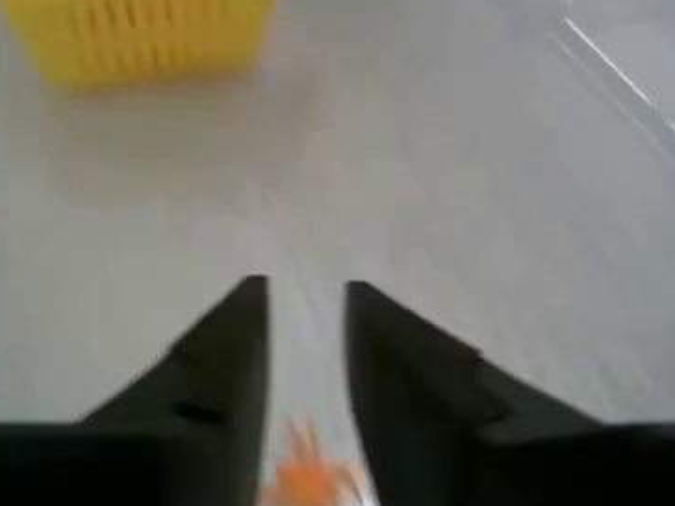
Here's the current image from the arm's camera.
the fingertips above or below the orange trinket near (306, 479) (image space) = above
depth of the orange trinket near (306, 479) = 0.167 m
